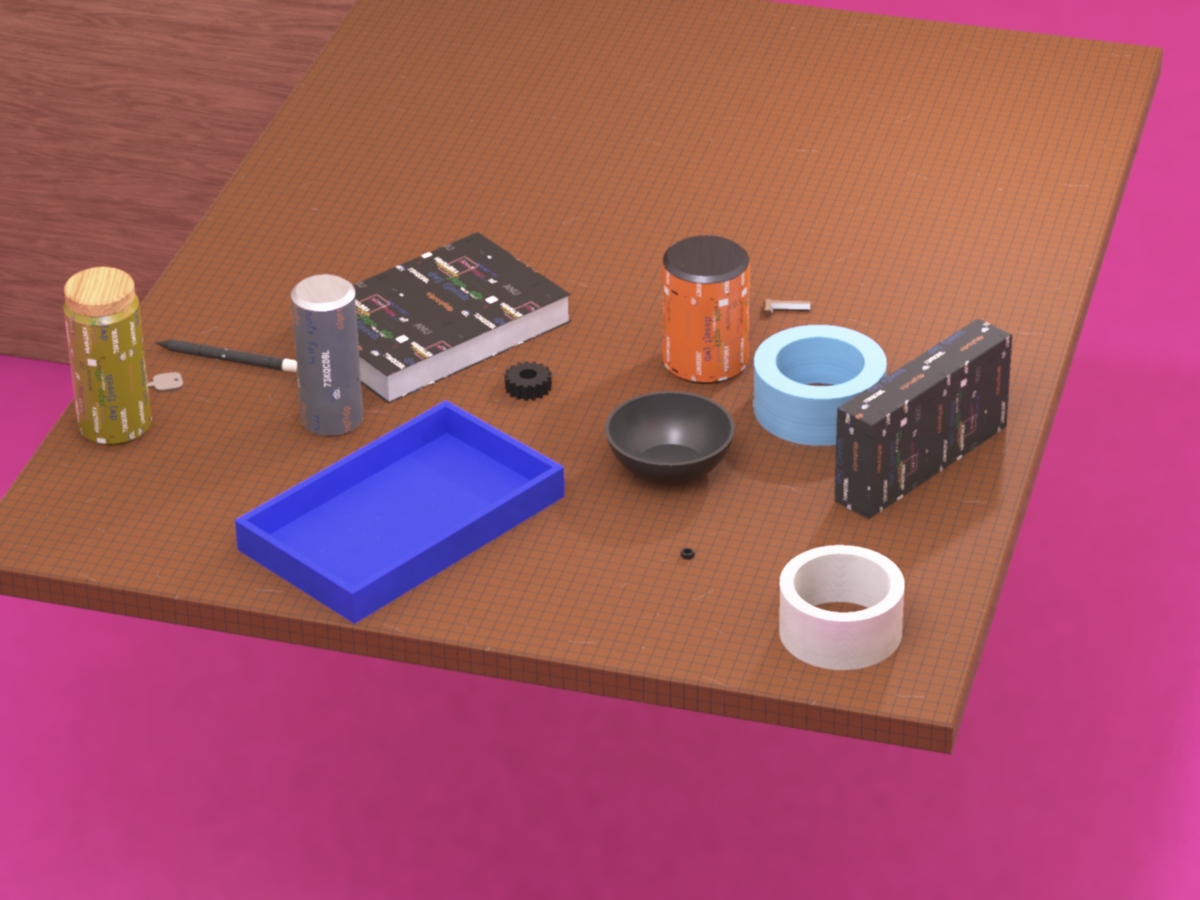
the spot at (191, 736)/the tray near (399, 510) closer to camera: tray near (399, 510)
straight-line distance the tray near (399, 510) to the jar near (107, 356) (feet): 1
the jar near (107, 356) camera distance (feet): 9
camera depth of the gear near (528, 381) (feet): 10
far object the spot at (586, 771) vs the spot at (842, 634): spot at (586, 771)
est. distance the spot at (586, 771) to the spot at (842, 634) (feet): 3
